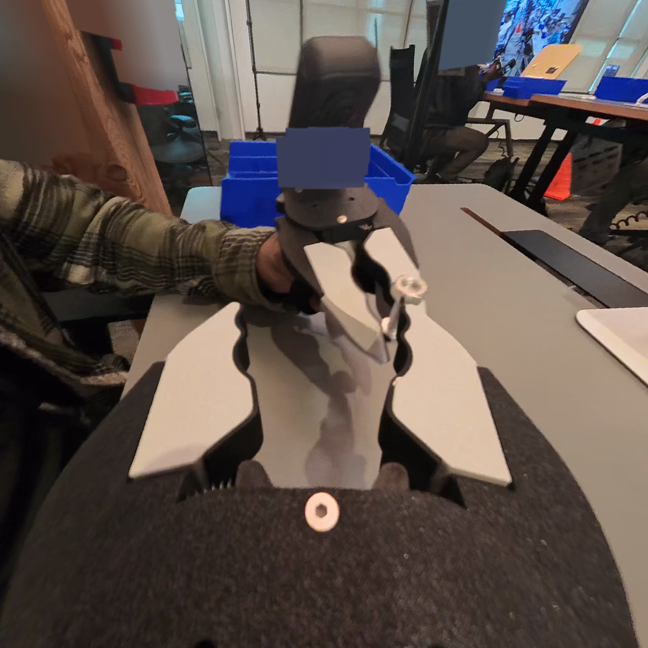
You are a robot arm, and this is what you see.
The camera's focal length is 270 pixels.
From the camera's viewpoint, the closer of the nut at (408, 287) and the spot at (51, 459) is the nut at (408, 287).
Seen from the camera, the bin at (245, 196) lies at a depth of 0.378 m.
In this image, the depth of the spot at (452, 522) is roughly 0.048 m.
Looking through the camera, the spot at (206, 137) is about 3.937 m away.
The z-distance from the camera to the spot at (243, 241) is 0.265 m.
